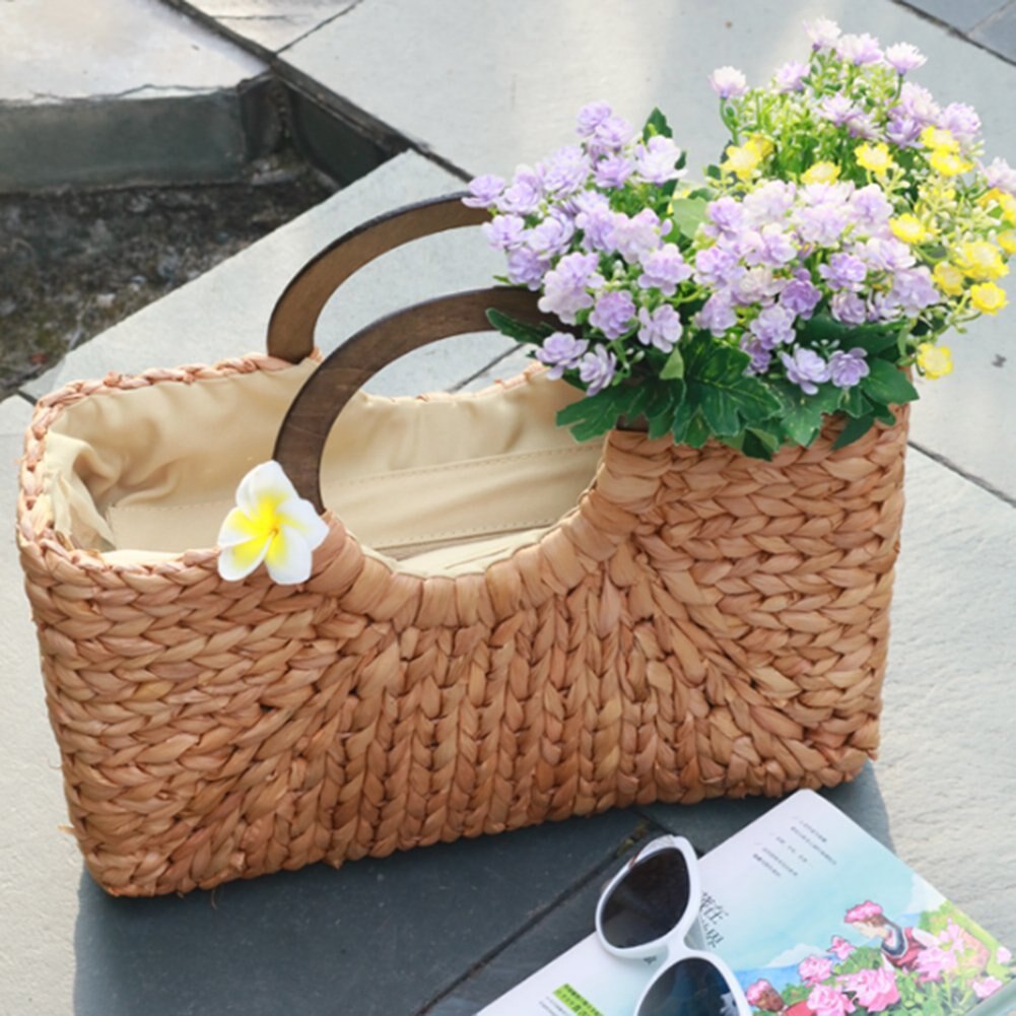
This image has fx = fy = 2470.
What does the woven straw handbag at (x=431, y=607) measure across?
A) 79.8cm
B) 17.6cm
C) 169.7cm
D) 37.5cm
D
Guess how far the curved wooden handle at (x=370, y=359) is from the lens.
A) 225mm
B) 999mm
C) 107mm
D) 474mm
B
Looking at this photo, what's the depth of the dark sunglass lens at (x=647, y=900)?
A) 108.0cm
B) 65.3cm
A
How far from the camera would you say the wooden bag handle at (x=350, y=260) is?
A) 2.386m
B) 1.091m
B
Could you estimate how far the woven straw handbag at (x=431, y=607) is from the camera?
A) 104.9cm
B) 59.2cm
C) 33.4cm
A
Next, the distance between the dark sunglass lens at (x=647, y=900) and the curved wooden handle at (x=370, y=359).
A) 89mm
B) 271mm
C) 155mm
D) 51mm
B
